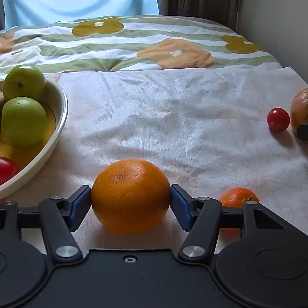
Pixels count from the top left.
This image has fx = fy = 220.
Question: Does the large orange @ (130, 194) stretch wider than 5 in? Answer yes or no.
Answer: No

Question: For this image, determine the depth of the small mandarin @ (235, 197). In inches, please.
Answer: Roughly 5.7 in

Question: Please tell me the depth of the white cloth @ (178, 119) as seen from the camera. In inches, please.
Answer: Roughly 9.4 in

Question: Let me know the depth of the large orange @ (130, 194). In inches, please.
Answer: Roughly 5.0 in

